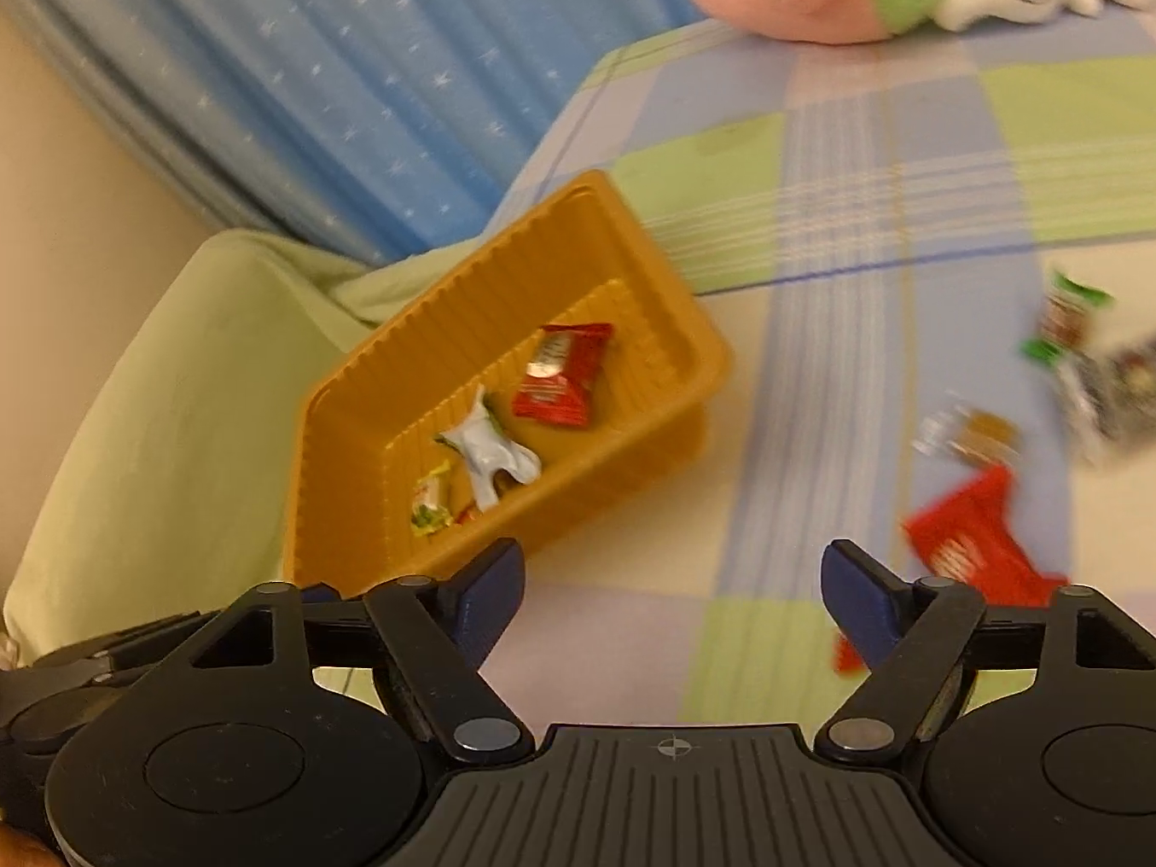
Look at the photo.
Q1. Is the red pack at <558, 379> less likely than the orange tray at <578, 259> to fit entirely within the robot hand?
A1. No

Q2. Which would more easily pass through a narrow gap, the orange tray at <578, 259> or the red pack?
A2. The red pack

